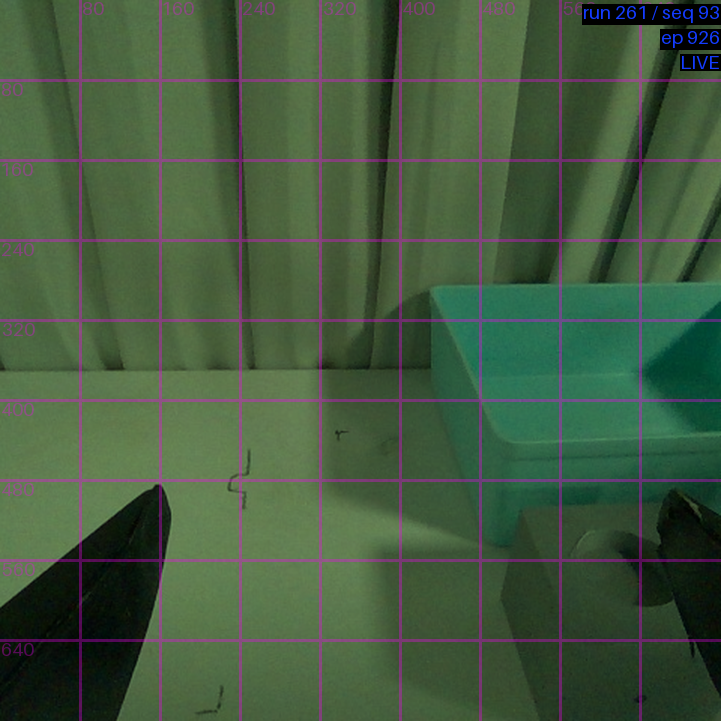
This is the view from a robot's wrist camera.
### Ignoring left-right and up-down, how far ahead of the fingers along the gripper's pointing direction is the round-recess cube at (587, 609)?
11.2 cm.

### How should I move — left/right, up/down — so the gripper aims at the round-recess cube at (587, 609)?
Right by 10.7 cm, down by 17.3 cm.

